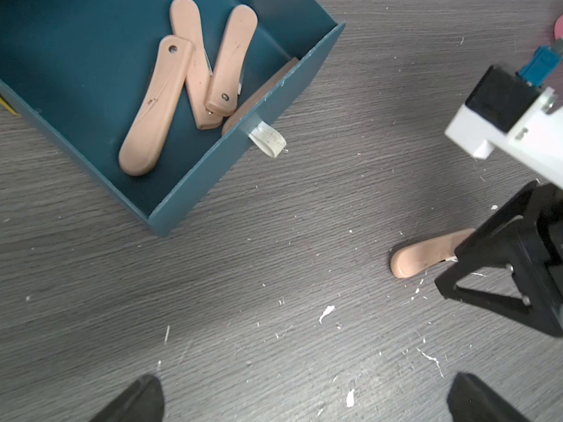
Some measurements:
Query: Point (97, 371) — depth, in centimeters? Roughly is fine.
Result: 19 cm
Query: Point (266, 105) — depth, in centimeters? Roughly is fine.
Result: 20 cm
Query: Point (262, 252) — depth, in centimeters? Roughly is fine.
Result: 23 cm
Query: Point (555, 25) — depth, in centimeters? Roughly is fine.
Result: 41 cm
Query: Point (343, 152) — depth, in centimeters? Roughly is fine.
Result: 27 cm
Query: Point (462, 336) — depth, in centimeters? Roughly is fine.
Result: 26 cm
